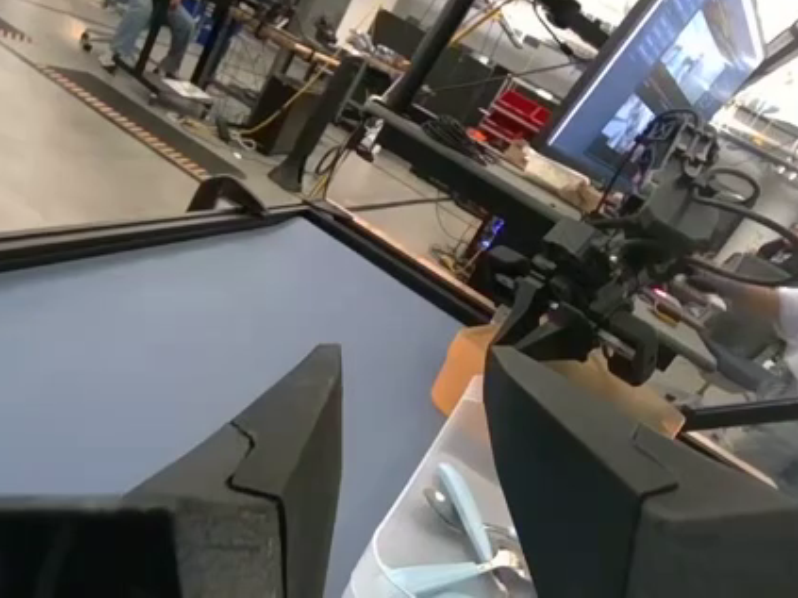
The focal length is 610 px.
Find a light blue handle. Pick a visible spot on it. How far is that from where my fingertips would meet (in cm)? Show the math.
Where the fingertips would meet: at (418, 371), depth ≈ 11.0 cm
Light blue handle: at (455, 487), depth ≈ 40.1 cm
Forward = object depth - fingertip depth = 40.1 - 11.0 = 29.1 cm
Right of the fingertips ≈ 5.2 cm
Down from the fingertips ≈ 12.8 cm
Straight-line distance = √(forward² + right² + down²) = √(29.1² + 5.2² + 12.8²) = 32.2 cm
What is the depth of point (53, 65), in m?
3.052
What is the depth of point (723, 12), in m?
0.926
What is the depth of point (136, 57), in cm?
343.2
